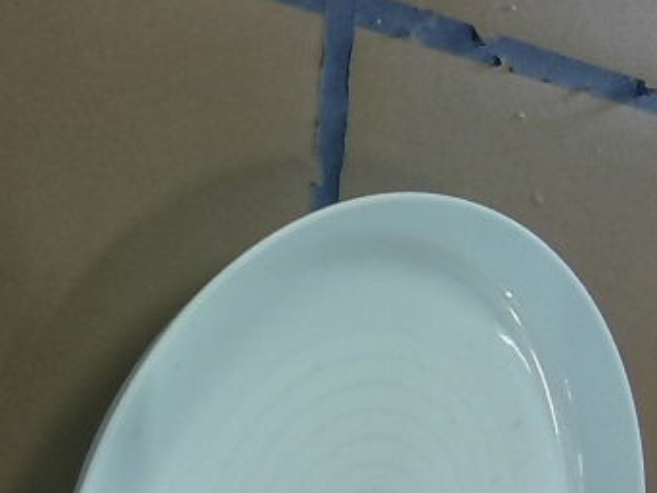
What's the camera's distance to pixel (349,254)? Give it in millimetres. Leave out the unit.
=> 224
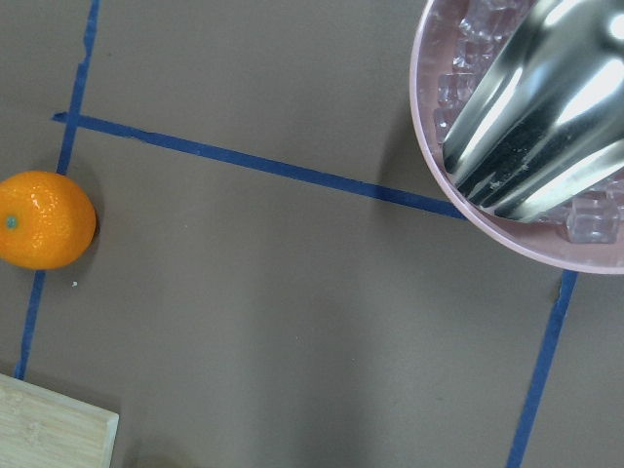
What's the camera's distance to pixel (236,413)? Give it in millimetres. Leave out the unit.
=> 366
